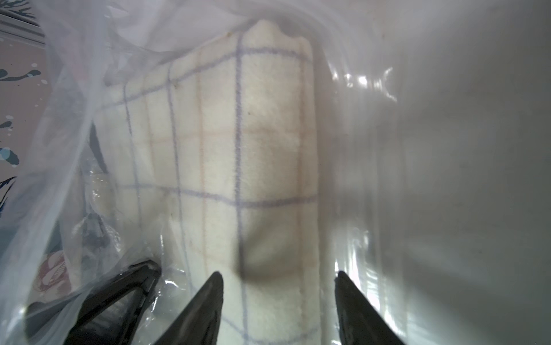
How far away does pixel (257, 118) sit from the point where this was shot in centimeters? Digits only. Answer: 8.8
How far away does pixel (452, 292) sit from the point where this was shot in centimeters? Digits only. Answer: 8.3
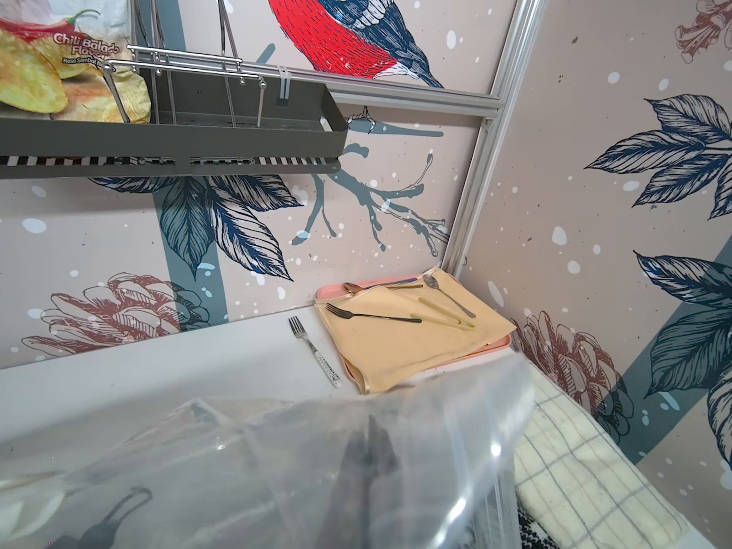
How far away does pixel (96, 332) sit from the point where this was shot in centimeters? Digits only. Answer: 54.5
How far away does pixel (249, 323) sit from the point where this was shot in centimeters? Digits only. Answer: 62.1
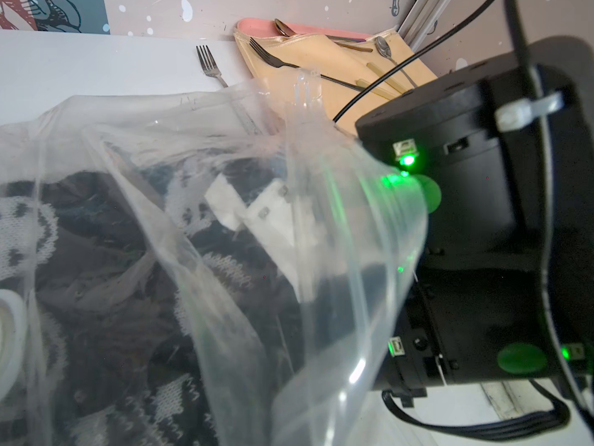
How far away does pixel (27, 82) sit from the point where this was shot in centimeters? Digits only. Answer: 27.5
How far away does pixel (332, 1) sit from the point where this was shot in centimeters? Digits only. Answer: 51.1
